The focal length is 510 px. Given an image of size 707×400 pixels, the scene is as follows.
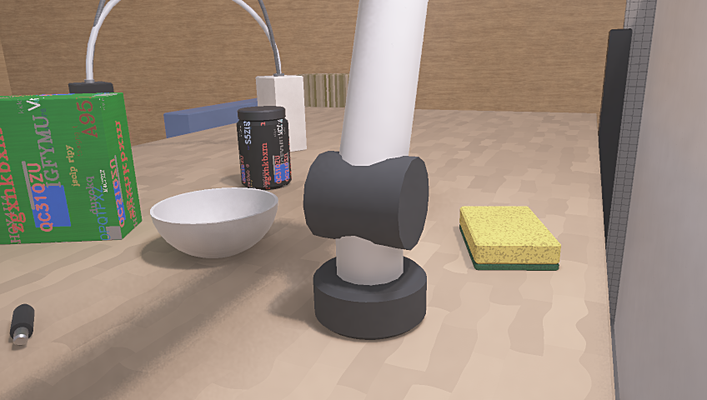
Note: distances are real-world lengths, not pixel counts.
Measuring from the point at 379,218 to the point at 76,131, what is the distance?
1.208ft

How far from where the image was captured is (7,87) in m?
1.733

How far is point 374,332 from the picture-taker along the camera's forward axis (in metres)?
0.348

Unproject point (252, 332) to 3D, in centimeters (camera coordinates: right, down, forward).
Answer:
(-7.3, 9.5, 36.7)

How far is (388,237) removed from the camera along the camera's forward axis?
33.5 cm

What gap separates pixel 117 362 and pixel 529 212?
402mm

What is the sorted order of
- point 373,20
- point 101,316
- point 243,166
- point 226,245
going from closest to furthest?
point 373,20 → point 101,316 → point 226,245 → point 243,166

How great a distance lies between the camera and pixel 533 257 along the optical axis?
452 mm

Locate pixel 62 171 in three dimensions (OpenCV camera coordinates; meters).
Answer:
(-0.305, -0.030, 0.535)

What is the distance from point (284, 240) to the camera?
0.546 meters

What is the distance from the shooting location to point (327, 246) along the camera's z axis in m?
0.526

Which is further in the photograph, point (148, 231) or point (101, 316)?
point (148, 231)

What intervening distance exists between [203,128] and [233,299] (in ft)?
4.411

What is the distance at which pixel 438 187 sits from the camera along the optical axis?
2.422ft

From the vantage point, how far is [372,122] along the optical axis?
344 millimetres

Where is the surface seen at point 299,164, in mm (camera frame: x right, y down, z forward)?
(-96, -63, 909)

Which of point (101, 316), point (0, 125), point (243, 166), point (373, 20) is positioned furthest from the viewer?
point (243, 166)

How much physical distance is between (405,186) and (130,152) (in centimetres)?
39.5

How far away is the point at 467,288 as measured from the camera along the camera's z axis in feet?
1.397

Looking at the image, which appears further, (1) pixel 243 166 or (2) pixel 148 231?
(1) pixel 243 166

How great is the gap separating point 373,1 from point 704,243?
0.525 m

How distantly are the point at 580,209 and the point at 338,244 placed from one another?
385 millimetres

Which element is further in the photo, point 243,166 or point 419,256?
point 243,166
